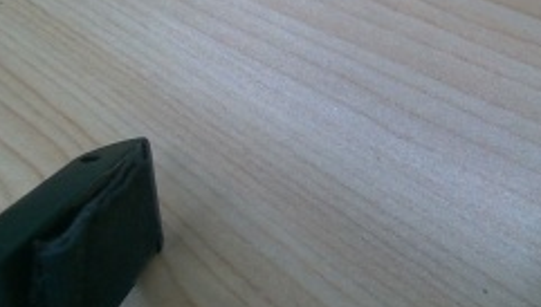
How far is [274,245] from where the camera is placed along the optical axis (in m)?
0.099

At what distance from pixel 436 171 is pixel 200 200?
49mm

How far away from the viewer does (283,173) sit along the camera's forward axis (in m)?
0.105

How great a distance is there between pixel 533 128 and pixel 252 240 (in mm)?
65

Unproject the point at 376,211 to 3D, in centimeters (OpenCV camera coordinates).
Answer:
(2.2, 1.2, 9.8)

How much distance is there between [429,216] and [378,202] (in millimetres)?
11

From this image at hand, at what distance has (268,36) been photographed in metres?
0.119

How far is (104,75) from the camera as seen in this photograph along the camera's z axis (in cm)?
12.1

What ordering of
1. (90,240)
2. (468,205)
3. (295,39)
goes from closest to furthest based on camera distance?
(90,240) → (468,205) → (295,39)

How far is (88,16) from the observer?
0.129 metres

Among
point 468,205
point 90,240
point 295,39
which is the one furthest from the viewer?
point 295,39

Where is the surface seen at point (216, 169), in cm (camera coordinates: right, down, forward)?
(-1.1, 0.3, 10.7)

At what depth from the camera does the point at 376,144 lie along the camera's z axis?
0.341 feet

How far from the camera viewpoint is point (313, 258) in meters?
0.097

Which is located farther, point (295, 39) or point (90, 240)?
point (295, 39)

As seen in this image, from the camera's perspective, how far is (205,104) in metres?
0.114

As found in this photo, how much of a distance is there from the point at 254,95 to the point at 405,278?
0.052m

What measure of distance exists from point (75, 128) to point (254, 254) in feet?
0.165

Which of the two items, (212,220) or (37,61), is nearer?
(212,220)

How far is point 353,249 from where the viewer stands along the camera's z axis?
96mm

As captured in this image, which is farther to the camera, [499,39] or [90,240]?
[499,39]

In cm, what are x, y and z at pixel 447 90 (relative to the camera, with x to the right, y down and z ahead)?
(4.1, -1.4, 10.7)
